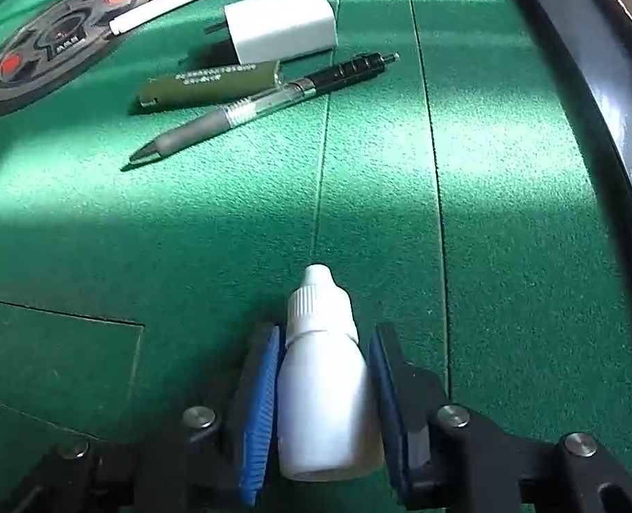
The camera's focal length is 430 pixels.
Could you check which is nearer to the camera, the spot at pixel [27, 178] or the spot at pixel [317, 401]?
Answer:
the spot at pixel [317, 401]
what depth is the spot at pixel [358, 83] at
Roughly is fine.
Answer:
about 205 millimetres
Tell me the distance from the camera to the spot at pixel [361, 295]. Roughly is fine.
Answer:
about 151 millimetres
Estimate the camera's range to the spot at pixel [110, 177]. Roughly is fine.
Answer:
about 198 millimetres
Which is more close to camera, the spot at pixel [323, 104] or the spot at pixel [347, 448]?
Answer:
the spot at pixel [347, 448]
